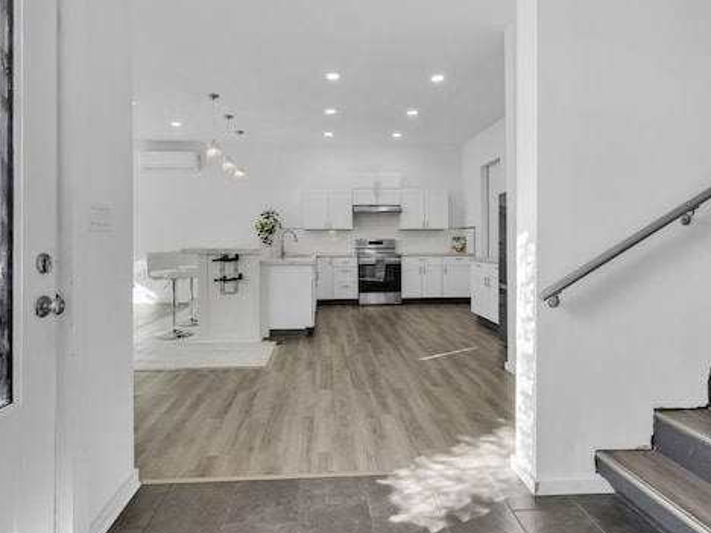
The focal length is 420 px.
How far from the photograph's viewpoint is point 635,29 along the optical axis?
184 centimetres

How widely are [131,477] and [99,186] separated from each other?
1230mm

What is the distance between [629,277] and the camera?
1892 mm

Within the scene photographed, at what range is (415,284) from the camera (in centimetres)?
729

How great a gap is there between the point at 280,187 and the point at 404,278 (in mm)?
2731

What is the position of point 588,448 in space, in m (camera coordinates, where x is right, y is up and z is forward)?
(1.01, -0.78, 1.90)

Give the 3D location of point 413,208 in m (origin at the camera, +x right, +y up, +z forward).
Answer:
(1.03, 1.04, 7.46)

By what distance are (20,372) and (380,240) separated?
258 inches

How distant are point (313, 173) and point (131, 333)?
6.05 m

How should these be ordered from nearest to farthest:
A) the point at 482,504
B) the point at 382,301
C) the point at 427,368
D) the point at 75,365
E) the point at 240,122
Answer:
1. the point at 75,365
2. the point at 482,504
3. the point at 427,368
4. the point at 240,122
5. the point at 382,301

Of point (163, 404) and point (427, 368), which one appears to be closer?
point (163, 404)

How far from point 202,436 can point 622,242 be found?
90.8 inches

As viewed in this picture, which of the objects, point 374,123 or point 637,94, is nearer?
point 637,94

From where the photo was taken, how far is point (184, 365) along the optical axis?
3722 mm

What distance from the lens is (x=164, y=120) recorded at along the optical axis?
233 inches

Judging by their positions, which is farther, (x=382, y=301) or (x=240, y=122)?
(x=382, y=301)

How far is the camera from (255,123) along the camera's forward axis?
6.04m

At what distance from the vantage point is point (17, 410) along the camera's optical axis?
121 centimetres

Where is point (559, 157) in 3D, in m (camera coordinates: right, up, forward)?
(0.89, 0.48, 1.84)

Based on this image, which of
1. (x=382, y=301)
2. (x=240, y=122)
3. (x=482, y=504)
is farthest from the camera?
(x=382, y=301)

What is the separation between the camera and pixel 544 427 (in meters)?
1.87

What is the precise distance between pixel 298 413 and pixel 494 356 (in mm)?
2202

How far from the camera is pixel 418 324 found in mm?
5665
